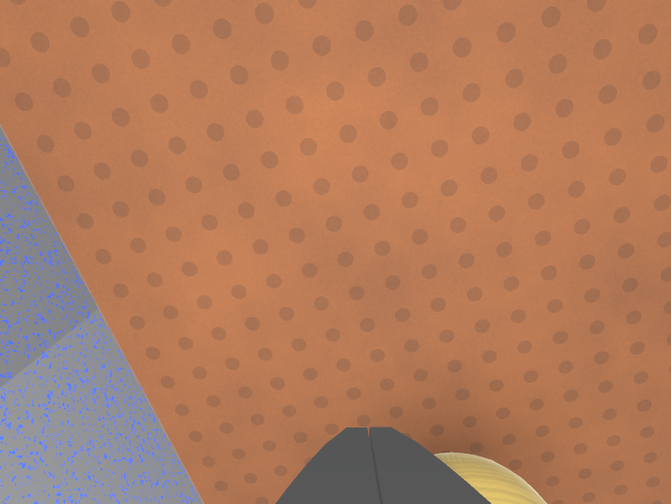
[request] How far off is the point at 213,304 from whoever took this picture in meters?
[reply] 0.146
[request] What's the distance to the point at 449,354 from the camera position in meters?
[reply] 0.152
[request] Is the distance from the camera to the point at 45,346 greater than the distance to the point at 473,24? Yes or no?
[reply] Yes.
[request] How far does the camera sit from the point at 395,166 in meters?
[reply] 0.132
[request] What depth does the camera see the point at 284,291 at in meters?
[reply] 0.145
[request] Camera-to-point at 310,318 range in meters?
[reply] 0.148
